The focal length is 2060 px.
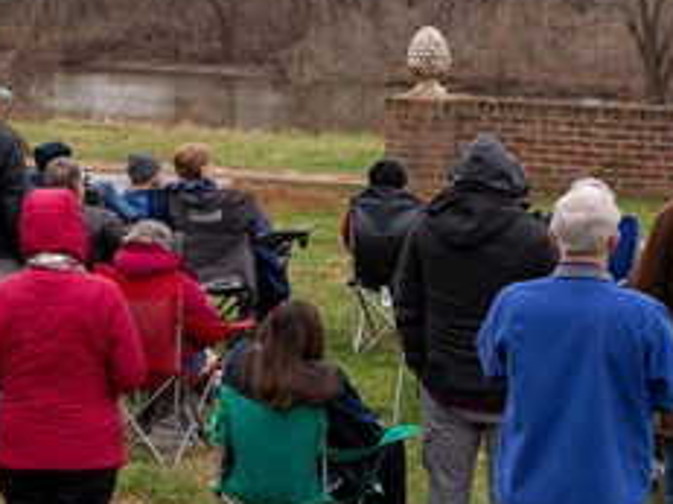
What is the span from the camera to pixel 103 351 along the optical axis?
580 centimetres

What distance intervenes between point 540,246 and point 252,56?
57.1m

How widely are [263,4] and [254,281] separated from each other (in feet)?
184

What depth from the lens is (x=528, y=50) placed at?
5256 centimetres

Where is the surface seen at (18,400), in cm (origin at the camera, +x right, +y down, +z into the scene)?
(-87, 41, 569)

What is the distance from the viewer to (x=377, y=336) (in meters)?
10.4

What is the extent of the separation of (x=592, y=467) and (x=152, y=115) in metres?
32.4

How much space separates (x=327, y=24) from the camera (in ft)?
196

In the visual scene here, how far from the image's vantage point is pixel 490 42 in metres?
53.3

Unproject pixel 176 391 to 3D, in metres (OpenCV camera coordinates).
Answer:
(-0.68, 0.59, 8.74)

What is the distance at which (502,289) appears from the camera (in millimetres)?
5945

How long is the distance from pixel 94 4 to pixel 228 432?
6087 centimetres

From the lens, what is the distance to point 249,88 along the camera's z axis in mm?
52794

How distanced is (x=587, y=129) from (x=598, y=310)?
413 inches

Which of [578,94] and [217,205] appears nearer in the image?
[217,205]

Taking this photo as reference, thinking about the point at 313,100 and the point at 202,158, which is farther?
the point at 313,100

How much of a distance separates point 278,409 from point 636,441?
4.98ft

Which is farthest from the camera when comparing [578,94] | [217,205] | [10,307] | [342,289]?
[578,94]

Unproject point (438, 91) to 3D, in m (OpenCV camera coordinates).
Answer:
(0.76, -1.20, 15.47)

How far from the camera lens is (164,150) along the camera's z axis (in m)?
17.3

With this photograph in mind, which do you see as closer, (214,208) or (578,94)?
(214,208)

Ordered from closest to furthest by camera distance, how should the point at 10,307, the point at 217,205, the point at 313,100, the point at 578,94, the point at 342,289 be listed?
the point at 10,307
the point at 217,205
the point at 342,289
the point at 313,100
the point at 578,94

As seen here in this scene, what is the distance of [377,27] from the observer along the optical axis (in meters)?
58.9
